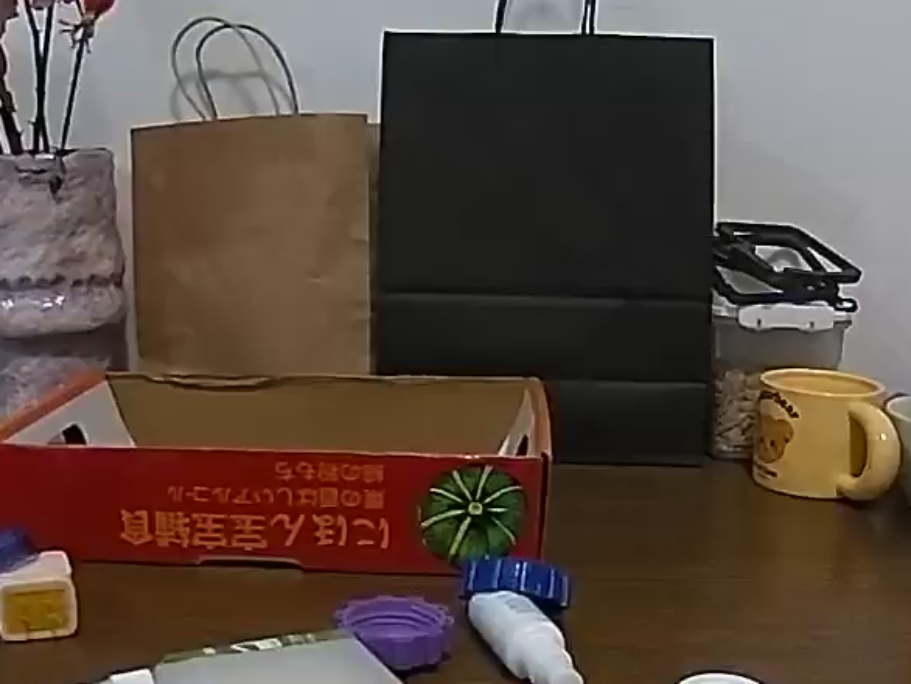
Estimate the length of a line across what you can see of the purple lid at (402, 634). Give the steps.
True span: about 5.3 cm
Edges: (335, 619), (449, 645)
Apparent span = sqrt((449 - 335)^2 + (645 - 619)^2) = 117 px
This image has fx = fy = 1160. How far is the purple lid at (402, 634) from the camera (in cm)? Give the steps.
Distance from the camera = focal length * true span / apparent span = 1160 * 5.3 / 117 = 52.5 cm
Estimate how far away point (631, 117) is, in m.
0.818
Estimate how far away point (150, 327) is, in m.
0.967
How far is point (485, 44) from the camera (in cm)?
82.8
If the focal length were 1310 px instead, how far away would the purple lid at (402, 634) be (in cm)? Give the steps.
Distance from the camera = focal length * true span / apparent span = 1310 * 5.3 / 117 = 59.3 cm
